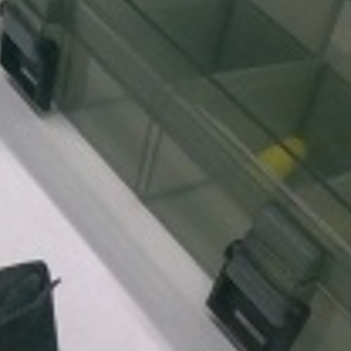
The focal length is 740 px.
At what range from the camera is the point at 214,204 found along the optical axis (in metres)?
0.198

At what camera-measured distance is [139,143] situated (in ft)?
0.729

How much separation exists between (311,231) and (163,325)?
5.1 centimetres

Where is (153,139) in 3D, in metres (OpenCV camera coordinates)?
(-0.005, -0.010, 0.214)

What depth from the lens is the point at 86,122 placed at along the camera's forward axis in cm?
24.6

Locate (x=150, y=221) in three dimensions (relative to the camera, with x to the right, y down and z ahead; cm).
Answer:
(-0.7, 1.4, 22.6)

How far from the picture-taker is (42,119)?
254 mm

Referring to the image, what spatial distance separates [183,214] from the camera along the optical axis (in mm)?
213

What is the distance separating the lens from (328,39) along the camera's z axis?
0.317 meters

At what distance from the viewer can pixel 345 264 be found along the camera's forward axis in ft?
0.530

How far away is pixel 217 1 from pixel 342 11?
6.9 cm

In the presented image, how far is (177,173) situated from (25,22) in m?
0.072

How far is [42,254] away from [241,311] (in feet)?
0.185

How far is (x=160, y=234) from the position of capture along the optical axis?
0.223 m

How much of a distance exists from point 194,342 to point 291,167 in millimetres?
53

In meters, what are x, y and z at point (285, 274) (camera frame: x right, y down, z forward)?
(0.026, 0.024, 0.171)

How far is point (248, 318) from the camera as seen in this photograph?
18.9 centimetres
